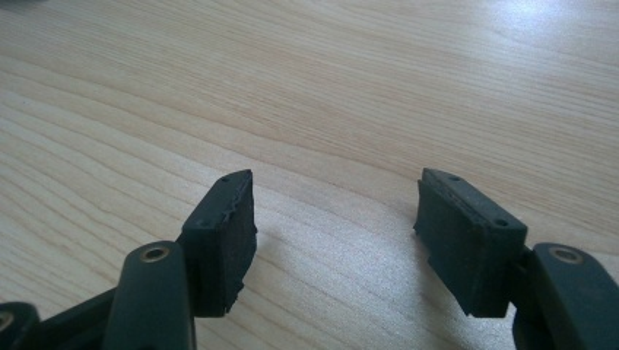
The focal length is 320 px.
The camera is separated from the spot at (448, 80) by 14.2 centimetres.
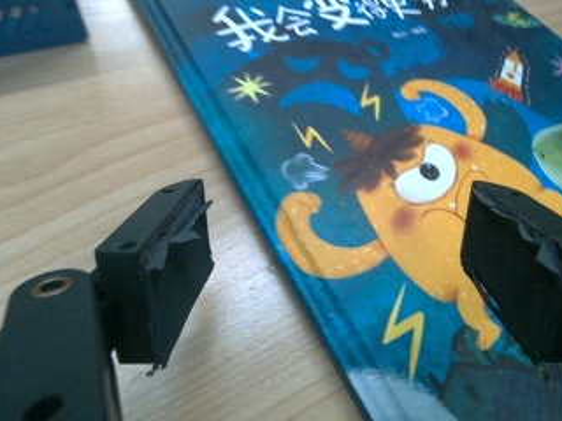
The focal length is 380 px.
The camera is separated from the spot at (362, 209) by 13.5 centimetres.
